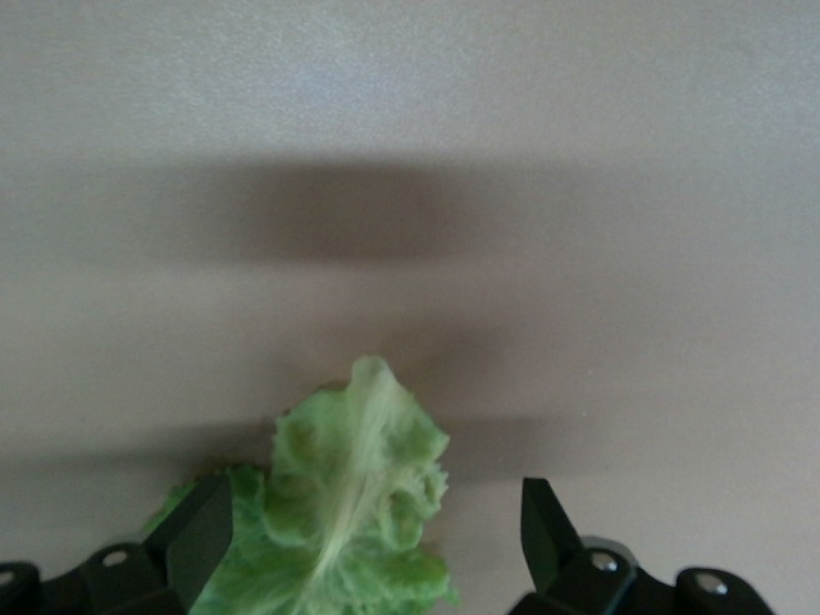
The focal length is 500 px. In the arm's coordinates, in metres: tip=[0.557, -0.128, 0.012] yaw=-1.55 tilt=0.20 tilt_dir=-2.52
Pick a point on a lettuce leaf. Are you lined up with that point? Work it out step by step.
Lettuce leaf: pixel (346, 525)
Going straight down, the gripper lands at: (380, 490)
Gap right in the picture ≈ -0.011 m
Gap up in the picture ≈ -0.010 m
Picture right, in the arm's axes = (cos(yaw), sin(yaw)) = (cos(-1.55), sin(-1.55)) = (0.021, -1.000)
Picture up, in the arm's axes = (-sin(yaw), cos(yaw)) = (1.000, 0.021)
Move = gap right · picture right + gap up · picture up = -0.011 · (0.021, -1.000) + (-0.010) · (1.000, 0.021) = (-0.010, 0.011) m
Target = tip + move = (0.557, -0.128) + (-0.010, 0.011) = (0.547, -0.117) m
Distance to move = √((-0.010)² + 0.011²) = 0.015 m
Lined up (within 0.02 m)? 0.015 < 0.02, so yes
